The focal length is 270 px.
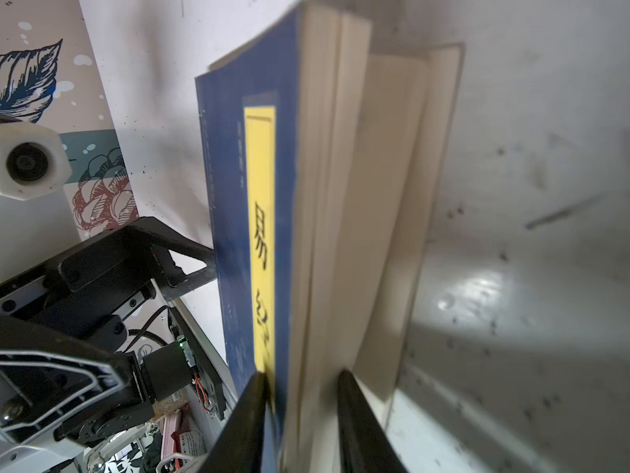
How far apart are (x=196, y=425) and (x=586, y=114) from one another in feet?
2.779

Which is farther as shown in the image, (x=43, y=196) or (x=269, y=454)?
(x=43, y=196)

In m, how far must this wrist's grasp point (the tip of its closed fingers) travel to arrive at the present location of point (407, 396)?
0.038

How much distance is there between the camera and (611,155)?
4.5cm

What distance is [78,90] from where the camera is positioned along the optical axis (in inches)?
18.40

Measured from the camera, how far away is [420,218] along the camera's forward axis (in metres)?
0.072

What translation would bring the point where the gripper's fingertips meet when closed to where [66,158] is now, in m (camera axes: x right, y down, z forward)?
(-0.137, -0.091, 0.050)

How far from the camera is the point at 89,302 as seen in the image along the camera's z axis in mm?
172

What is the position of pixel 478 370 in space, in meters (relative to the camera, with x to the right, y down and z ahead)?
(0.043, 0.033, 0.073)

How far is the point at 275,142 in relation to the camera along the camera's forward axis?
6.0 centimetres

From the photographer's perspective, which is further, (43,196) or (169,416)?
(169,416)

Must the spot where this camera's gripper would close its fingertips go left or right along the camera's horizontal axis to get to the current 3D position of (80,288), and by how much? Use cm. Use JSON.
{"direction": "left", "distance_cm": 14.3}

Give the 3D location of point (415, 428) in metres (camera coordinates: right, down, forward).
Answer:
(0.035, 0.063, 0.097)

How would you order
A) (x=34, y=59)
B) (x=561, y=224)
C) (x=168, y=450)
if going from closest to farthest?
(x=561, y=224) → (x=34, y=59) → (x=168, y=450)

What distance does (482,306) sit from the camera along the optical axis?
0.067 meters

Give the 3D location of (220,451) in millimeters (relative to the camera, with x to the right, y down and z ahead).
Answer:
(-22, 47, 61)

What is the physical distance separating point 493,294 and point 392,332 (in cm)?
3.4

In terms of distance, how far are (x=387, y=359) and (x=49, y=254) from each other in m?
0.214

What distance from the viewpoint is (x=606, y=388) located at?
0.055 meters

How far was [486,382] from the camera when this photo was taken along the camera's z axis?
0.072 m

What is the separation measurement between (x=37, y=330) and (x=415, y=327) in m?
0.158

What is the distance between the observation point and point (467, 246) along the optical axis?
66 millimetres

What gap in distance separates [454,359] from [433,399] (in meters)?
0.019

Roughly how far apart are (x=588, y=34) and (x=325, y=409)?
99mm

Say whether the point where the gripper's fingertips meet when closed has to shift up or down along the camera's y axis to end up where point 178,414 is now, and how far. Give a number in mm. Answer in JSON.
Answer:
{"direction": "down", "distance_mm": 378}

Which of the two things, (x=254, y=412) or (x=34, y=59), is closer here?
(x=254, y=412)

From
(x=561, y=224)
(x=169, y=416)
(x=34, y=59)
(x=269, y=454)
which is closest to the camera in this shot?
(x=561, y=224)
